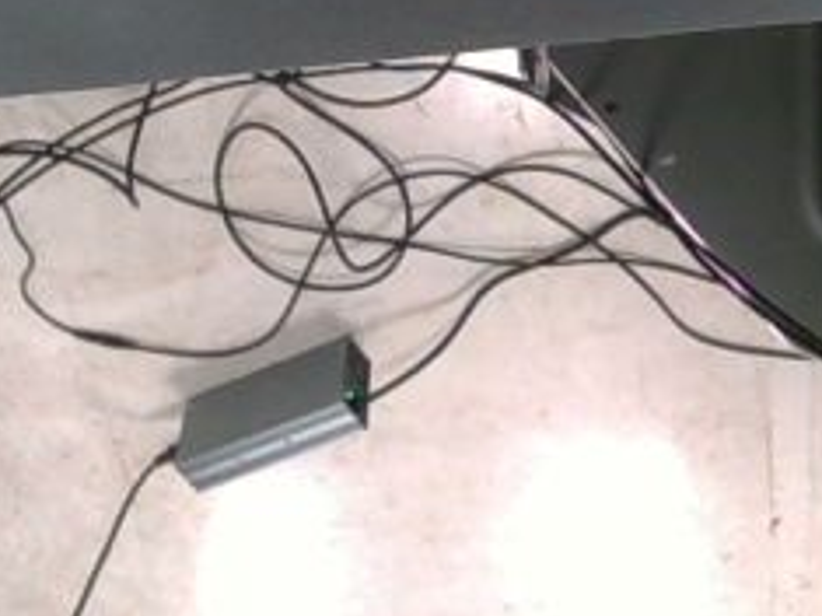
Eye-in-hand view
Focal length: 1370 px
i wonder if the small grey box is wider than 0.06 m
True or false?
true
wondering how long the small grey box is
0.23 m
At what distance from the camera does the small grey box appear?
1.49 m
